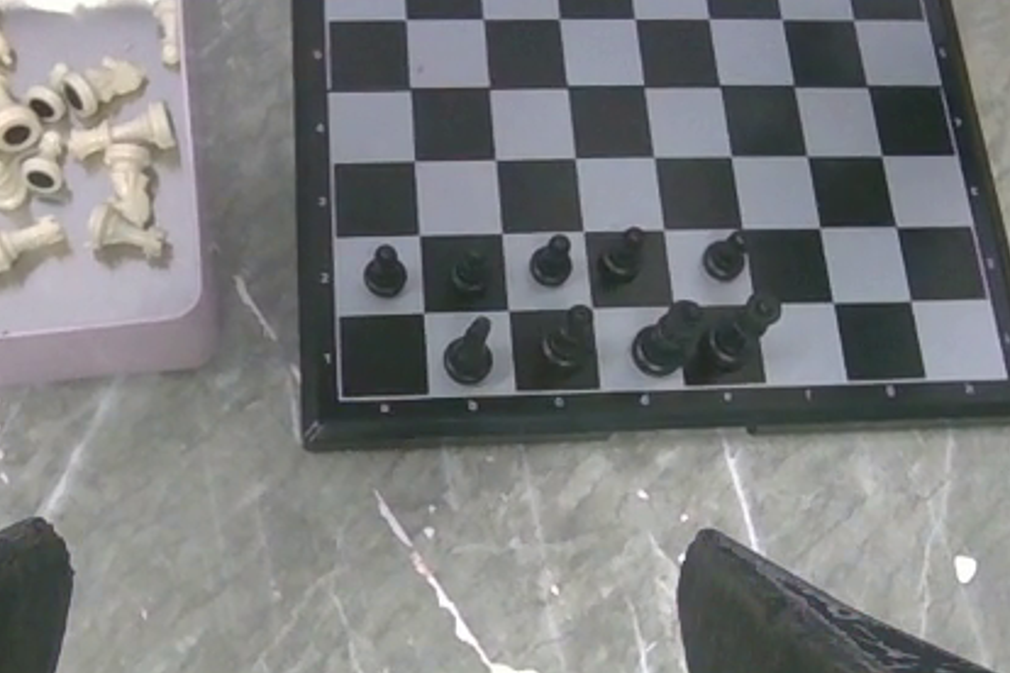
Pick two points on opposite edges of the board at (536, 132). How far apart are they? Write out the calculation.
Physical size: about 27.8 cm
Endpoints: (297, 138), (975, 123)
Apparent size = sqrt((975 - 297)^2 + (138 - 123)^2) = 678 px
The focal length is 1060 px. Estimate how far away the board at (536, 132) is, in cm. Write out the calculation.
Distance = focal length * physical size / apparent size = 1060 * 27.8 / 678 = 43.5 cm
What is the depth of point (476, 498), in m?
0.390
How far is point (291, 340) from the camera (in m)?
0.402
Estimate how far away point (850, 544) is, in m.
0.394
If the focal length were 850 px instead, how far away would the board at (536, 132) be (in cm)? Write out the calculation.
Distance = focal length * physical size / apparent size = 850 * 27.8 / 678 = 34.9 cm
